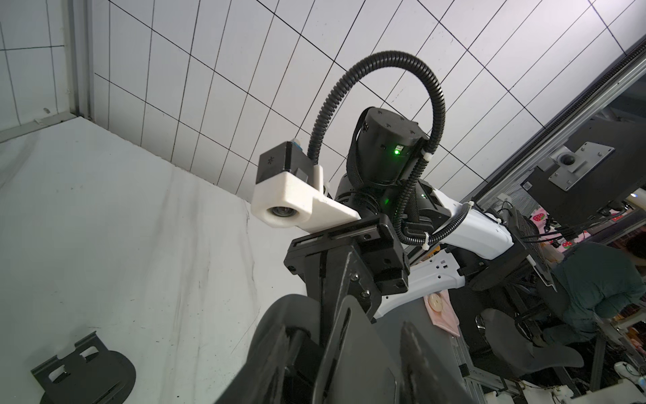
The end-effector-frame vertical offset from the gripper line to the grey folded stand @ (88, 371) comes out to 23 centimetres down.
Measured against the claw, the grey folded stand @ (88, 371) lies left.
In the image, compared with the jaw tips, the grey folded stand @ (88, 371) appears lower.
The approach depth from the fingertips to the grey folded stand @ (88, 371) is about 11 centimetres.
